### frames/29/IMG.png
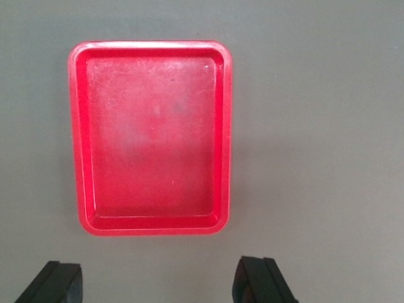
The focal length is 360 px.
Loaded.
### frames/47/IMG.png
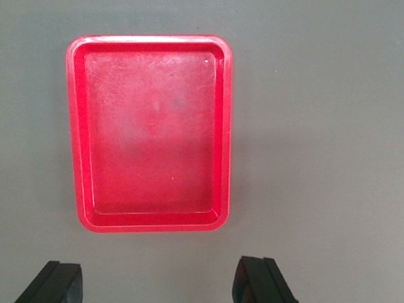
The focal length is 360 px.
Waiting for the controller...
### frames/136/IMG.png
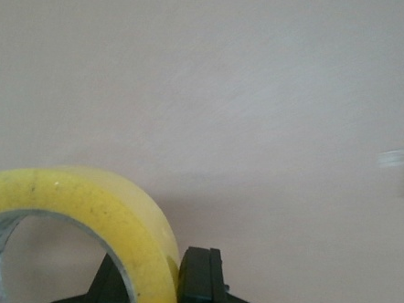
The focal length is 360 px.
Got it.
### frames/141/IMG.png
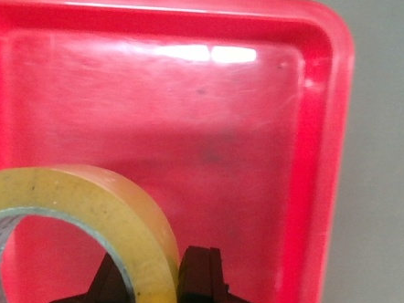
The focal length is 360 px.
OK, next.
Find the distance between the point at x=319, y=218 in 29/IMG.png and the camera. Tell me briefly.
673 millimeters from the camera.
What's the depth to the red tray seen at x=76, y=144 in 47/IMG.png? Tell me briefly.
I'd say 579 millimeters.
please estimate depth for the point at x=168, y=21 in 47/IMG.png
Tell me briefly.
573 millimeters or so.
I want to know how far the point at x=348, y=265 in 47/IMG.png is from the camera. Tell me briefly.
Its depth is about 698 millimeters.
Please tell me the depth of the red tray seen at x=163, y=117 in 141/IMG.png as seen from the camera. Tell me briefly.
The depth is 258 millimeters.
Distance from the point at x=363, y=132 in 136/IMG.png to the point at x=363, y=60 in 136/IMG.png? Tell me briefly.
They're about 50 millimeters apart.
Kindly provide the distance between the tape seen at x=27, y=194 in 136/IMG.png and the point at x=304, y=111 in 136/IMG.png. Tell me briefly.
They're about 189 millimeters apart.
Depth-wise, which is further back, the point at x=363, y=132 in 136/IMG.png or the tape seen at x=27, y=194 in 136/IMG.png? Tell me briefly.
The point at x=363, y=132 in 136/IMG.png, it's more distant.
